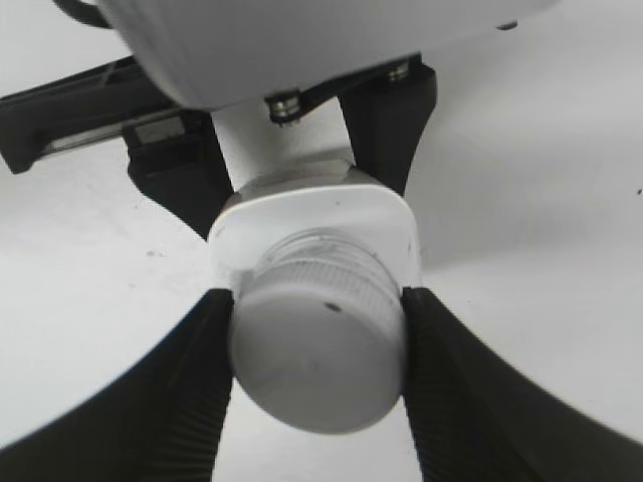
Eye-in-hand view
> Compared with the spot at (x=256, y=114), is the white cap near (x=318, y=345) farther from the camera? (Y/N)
N
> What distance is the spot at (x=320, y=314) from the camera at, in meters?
About 0.095 m
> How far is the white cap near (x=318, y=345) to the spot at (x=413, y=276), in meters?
About 0.034 m
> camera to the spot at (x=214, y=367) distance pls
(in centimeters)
About 9.8 cm
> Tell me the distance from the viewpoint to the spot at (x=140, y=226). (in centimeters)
About 22.5 cm
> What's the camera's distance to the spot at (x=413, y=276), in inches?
About 4.7 in
